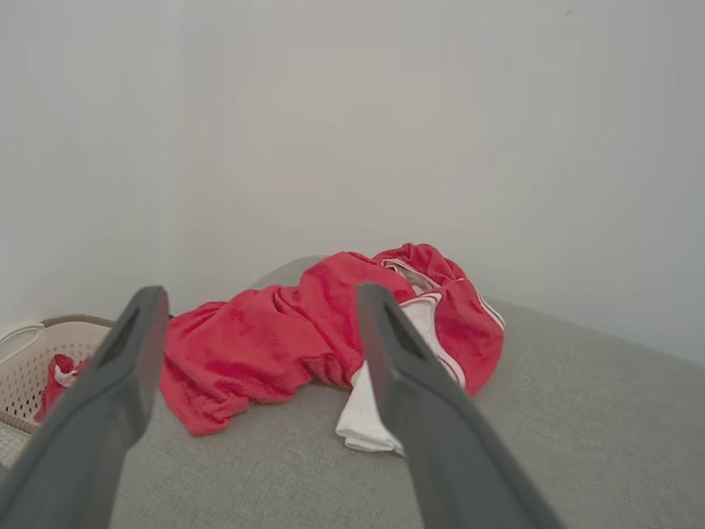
Estimate the camera's range to the garment at pixel (x=271, y=339). Give it in cm.
Approximately 35.6 cm.
